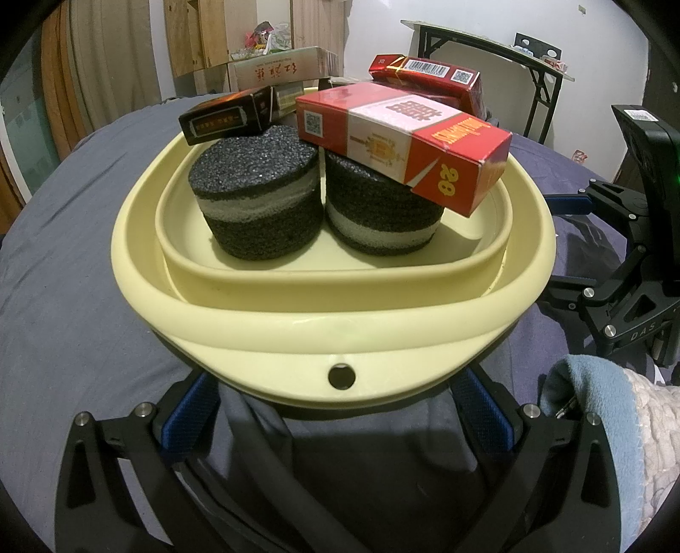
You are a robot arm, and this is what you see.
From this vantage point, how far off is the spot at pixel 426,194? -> 0.096 m or so.
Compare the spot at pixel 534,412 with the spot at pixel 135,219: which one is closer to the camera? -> Going with the spot at pixel 534,412.
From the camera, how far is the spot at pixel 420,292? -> 0.096 m.
